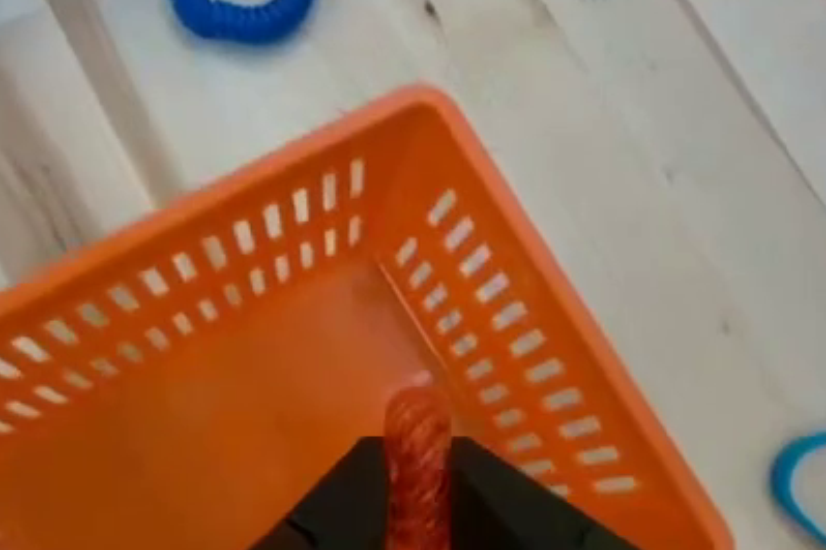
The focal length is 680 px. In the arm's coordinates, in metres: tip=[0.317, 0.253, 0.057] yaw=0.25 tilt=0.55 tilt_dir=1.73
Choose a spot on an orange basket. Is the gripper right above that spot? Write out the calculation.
Orange basket: pixel (65, 451)
Where the gripper would land: (419, 462)
Error right in the image ≈ -0.081 m
Error up in the image ≈ 0.003 m
Image right, in the arm's axes = (cos(yaw), sin(yaw)) = (cos(0.25), sin(0.25)) = (0.969, 0.247)
Image up, in the arm's axes = (-sin(yaw), cos(yaw)) = (-0.247, 0.969)
Move = error right · image right + error up · image up = -0.081 · (0.969, 0.247) + 0.003 · (-0.247, 0.969) = (-0.079, -0.017) m
Target = tip + move = (0.317, 0.253) + (-0.079, -0.017) = (0.238, 0.236) m
Length of the move = √((-0.079)² + (-0.017)²) = 0.081 m
Lined up (within 0.02 m)? 0.081 ≥ 0.02, so no
